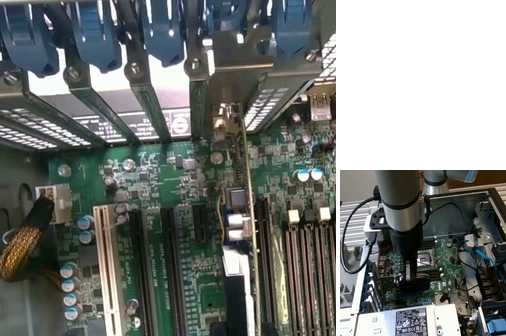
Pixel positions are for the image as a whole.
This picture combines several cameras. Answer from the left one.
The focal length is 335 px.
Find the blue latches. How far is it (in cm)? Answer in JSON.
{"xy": [160, 31], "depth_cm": 9.8}
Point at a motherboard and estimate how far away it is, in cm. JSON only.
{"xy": [160, 179], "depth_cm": 22.3}
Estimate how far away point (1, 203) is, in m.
0.175
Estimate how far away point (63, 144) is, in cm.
19.4
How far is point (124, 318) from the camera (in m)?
0.218
